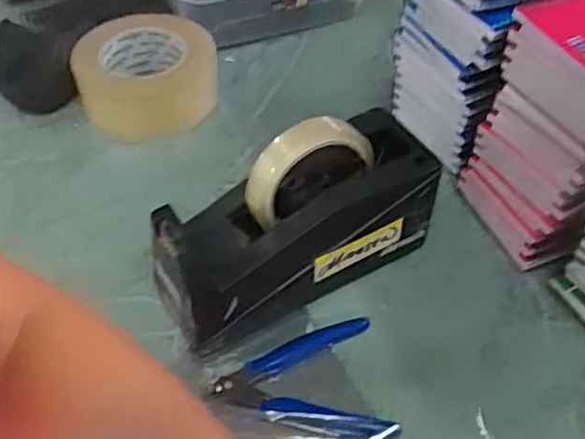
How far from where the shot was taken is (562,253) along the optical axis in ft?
1.609

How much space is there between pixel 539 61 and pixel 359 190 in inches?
5.97

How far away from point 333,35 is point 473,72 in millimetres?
263

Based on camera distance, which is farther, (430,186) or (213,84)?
(213,84)

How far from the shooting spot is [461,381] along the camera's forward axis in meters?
0.443

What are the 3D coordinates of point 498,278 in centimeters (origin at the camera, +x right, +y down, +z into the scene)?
(15.8, 4.6, 50.5)

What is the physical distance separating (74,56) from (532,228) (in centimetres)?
43.5

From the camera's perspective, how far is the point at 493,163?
0.521 meters

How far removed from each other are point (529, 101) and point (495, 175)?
0.073m

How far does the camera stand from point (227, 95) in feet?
2.147

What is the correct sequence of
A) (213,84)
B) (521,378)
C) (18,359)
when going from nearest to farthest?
1. (18,359)
2. (521,378)
3. (213,84)

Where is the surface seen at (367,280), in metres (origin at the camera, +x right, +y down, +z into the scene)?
(0.057, 0.047, 0.498)

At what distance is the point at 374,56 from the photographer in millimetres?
699

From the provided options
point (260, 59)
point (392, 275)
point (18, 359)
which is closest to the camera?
point (18, 359)

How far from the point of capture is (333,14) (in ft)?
2.386

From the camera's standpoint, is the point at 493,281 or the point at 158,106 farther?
the point at 158,106

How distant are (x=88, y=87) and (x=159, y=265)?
0.256 m

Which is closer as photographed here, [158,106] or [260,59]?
[158,106]

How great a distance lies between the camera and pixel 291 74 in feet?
2.261

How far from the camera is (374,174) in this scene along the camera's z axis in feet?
1.479

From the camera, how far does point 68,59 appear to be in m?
0.612

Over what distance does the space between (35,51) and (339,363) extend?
0.423 metres

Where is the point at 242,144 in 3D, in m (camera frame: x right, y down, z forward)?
(-0.045, -0.066, 0.579)
